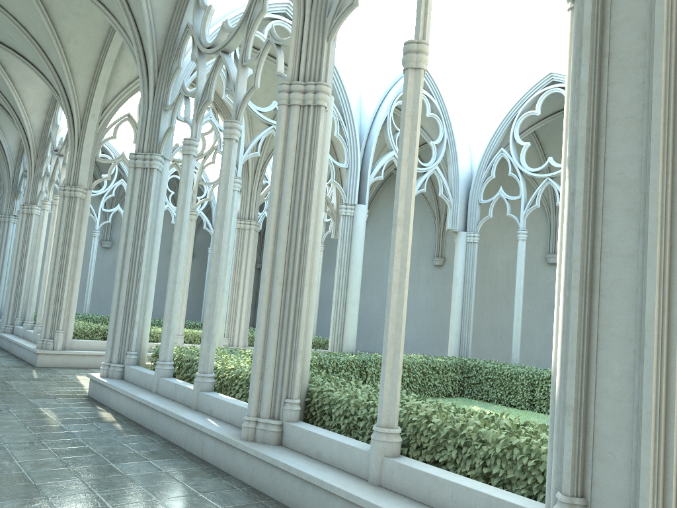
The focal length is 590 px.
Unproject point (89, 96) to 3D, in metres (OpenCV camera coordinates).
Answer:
(-5.68, -3.58, 13.38)

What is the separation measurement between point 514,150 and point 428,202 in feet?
24.0

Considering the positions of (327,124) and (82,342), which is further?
(82,342)

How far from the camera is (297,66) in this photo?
631 centimetres

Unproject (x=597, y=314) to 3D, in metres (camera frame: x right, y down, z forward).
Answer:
(1.44, 0.34, 3.26)

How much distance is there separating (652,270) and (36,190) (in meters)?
17.6

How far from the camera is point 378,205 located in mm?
24407

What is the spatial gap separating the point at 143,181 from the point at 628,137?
8096 millimetres

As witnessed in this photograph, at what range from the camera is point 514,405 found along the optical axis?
40.4 ft

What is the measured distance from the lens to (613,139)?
3331 mm

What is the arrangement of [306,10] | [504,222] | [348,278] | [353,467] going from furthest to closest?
[504,222], [348,278], [306,10], [353,467]

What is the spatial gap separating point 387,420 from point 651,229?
256 cm

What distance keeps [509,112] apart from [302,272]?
34.2ft

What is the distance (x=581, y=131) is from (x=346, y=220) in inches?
365

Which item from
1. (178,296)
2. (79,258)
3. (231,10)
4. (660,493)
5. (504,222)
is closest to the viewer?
(660,493)

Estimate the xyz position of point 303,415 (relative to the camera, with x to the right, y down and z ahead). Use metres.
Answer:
(-0.36, 1.69, 6.14)

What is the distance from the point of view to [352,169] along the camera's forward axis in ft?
41.5

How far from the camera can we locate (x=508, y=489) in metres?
4.25

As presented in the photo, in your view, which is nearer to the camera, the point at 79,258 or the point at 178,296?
the point at 178,296

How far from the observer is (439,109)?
14.5 m

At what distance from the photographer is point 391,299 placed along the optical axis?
4825mm

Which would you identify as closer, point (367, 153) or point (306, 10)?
point (306, 10)

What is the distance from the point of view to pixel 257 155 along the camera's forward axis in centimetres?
1127
